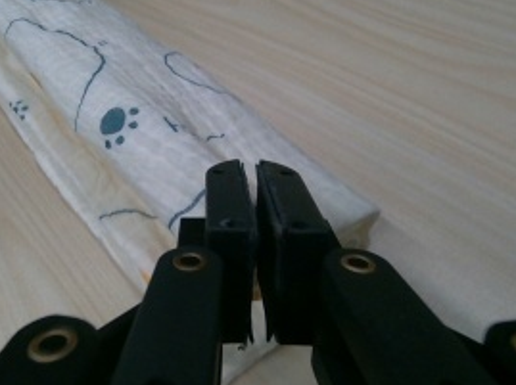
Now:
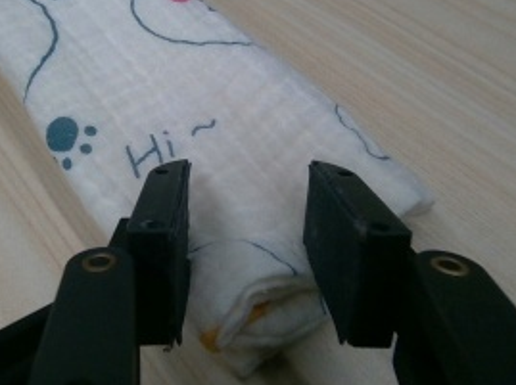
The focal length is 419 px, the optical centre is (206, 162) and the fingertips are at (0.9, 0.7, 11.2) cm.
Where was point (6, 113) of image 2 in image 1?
[42, 201]
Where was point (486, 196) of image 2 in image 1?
[418, 226]
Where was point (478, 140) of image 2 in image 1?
[413, 177]
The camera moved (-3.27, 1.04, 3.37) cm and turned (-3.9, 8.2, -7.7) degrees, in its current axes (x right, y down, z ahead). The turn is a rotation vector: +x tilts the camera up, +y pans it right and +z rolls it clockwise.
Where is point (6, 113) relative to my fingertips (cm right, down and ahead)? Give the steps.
In image 1: (42, 201)
Lens distortion: small
Corrected for the turn = (42, 201) rotated by (3.9, -8.2, 7.7) degrees = (-33, 146)
Shift in x = -33 − 6 = -39 px
Pixels from centre = -33 − 206 = -239 px
Depth = (focal length × move right − pixels from centre × move ahead) / shift = (419 × (-3.27) − (-239) × 3.37) / (-39) = (-1370.13 − (-805.43)) / (-39) = -564.7 / (-39) = 14.5 cm
Right of the camera = (x − centre x) × depth / focal length = (6 − 206) × 14.5 / 419 = -6.9 cm
Down from the camera = (y − centre y) × depth / focal length = (113 − 162) × 14.5 / 419 = -1.7 cm
Offset = (right, down, depth) − fingertips = (-6.9, -1.7, 14.5) − (0.9, 0.7, 11.2) = (-7.8, -2.4, 3.3) cm
Between the fingers? no
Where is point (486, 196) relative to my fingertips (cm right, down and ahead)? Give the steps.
In image 1: (418, 226)
Lens distortion: small
Corrected for the turn = (418, 226) rotated by (3.9, -8.2, 7.7) degrees = (338, 216)
Shift in x = 338 − 486 = -148 px
Pixels from centre = 338 − 206 = 132 px
Depth = (focal length × move right − pixels from centre × move ahead) / shift = (419 × (-3.27) − 132 × 3.37) / (-148) = (-1370.13 − 444.84) / (-148) = -1814.97 / (-148) = 12.3 cm
Right of the camera = (x − centre x) × depth / focal length = (486 − 206) × 12.3 / 419 = 8.2 cm
Down from the camera = (y − centre y) × depth / focal length = (196 − 162) × 12.3 / 419 = 1.0 cm
Offset = (right, down, depth) − fingertips = (8.2, 1.0, 12.3) − (0.9, 0.7, 11.2) = (7.3, 0.3, 1.1) cm
Between the fingers? no
